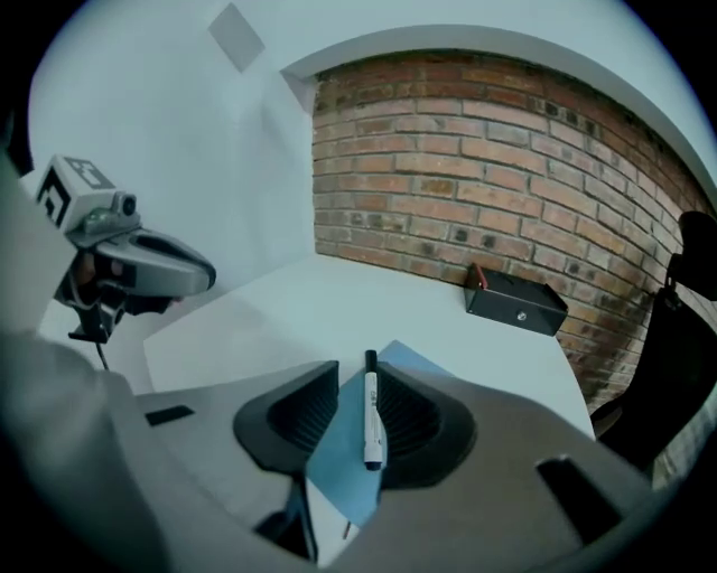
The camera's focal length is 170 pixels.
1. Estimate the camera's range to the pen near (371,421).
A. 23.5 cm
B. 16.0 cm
B.
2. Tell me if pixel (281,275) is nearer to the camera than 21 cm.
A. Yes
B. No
B.
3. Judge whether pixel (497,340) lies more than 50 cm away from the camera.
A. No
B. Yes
A.
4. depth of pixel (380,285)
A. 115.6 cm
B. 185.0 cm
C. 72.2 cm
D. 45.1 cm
D.
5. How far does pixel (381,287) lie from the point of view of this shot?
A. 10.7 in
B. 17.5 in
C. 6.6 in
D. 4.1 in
B.
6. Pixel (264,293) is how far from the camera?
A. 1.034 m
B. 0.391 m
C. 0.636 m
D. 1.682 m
B.
